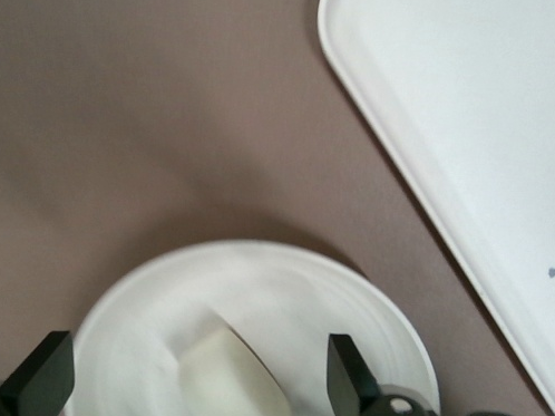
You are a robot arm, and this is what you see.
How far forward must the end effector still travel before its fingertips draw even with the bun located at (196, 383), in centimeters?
approx. 8.0 centimeters
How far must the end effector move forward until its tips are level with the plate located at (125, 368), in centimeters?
approx. 8.0 centimeters
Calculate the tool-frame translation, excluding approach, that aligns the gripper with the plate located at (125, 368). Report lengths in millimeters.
left by 49 millimeters; down by 45 millimeters
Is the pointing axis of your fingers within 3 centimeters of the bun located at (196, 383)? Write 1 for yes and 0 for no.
0
